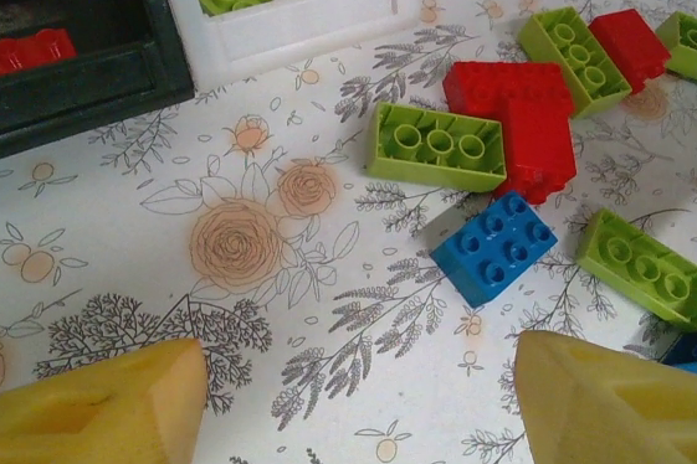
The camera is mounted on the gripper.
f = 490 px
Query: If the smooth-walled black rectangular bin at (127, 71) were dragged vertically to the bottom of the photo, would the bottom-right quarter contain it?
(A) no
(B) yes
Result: A
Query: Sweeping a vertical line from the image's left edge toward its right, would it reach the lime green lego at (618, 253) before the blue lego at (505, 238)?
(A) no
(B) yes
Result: A
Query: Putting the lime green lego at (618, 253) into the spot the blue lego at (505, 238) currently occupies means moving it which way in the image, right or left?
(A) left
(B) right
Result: A
